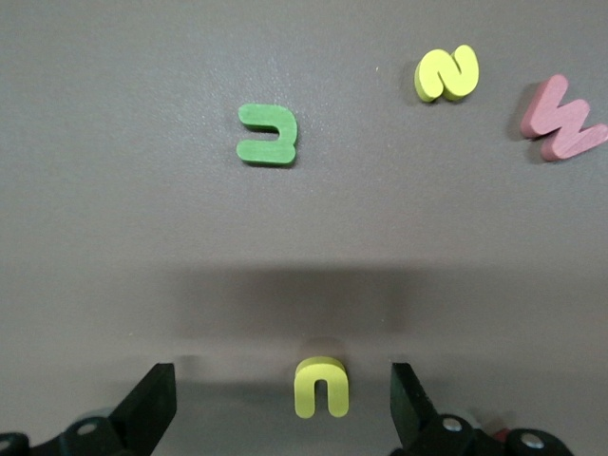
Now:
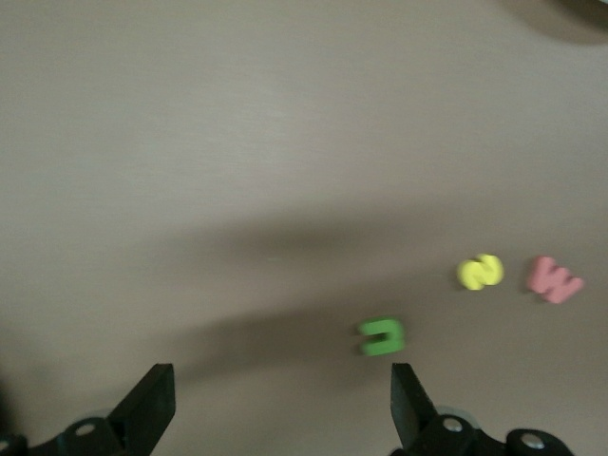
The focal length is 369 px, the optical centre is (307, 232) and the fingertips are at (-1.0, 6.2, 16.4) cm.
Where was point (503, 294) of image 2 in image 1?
[476, 129]
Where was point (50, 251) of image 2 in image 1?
out of view
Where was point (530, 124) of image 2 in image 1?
out of view
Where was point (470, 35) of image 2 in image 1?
out of view
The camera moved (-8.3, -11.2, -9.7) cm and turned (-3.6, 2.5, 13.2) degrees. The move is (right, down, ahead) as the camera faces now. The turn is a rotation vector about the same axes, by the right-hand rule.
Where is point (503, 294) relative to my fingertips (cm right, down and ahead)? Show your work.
In image 1: (476, 129)
Lens distortion: small
Without the rotation = (476, 129) rotated by (3.6, -2.5, -13.2) degrees = (430, 71)
Shift in y = 71 − 294 = -223 px
Pixels from centre = 71 − 232 = -161 px
Depth = (focal length × move down − pixels from centre × move ahead) ÷ shift = (369 × (-11.2) − (-161) × (-9.7)) ÷ (-223) = (-4132.8 − 1561.7) ÷ (-223) = -5694.5 ÷ (-223) = 25.5 cm
Right of the camera ≈ 13.7 cm
Down from the camera ≈ 4.4 cm
From the fingertips = (right, down, depth) − fingertips = (13.7, 4.4, 25.5) − (-1.0, 6.2, 16.4) = (14.7, -1.8, 9.1) cm
If I closed now, would that point be between the fingertips? no
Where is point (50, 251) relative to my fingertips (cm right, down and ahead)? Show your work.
In image 1: out of view, so can't triangulate
Depth ≈ 21.9 cm
Right of the camera = (x − centre x) × depth ÷ focal length = (50 − 307) × 21.9 ÷ 369 = -15.3 cm
Down from the camera = (y − centre y) × depth ÷ focal length = (251 − 232) × 21.9 ÷ 369 = 1.1 cm
From the fingertips = (right, down, depth) − fingertips = (-15.3, 1.1, 21.9) − (-1.0, 6.2, 16.4) = (-14.3, -5.1, 5.5) cm
If I closed now, would that point be between the fingertips? no
